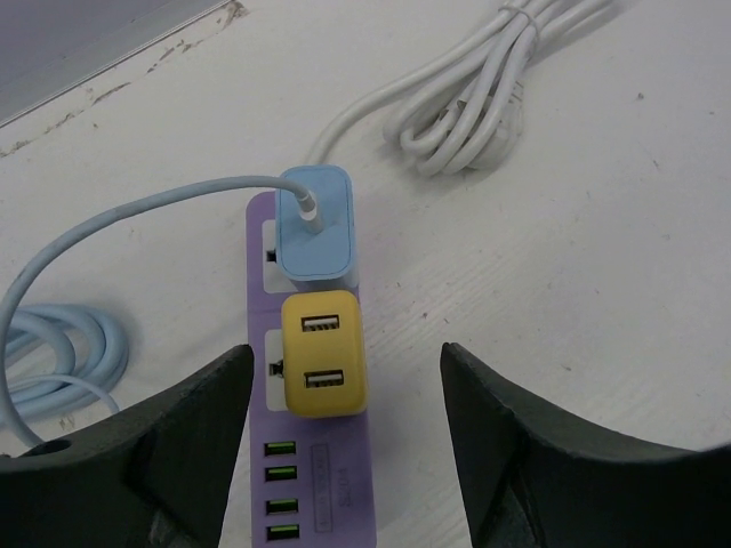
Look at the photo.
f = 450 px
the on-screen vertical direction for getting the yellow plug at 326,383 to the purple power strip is down
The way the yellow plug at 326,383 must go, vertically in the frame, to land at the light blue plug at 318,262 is up.
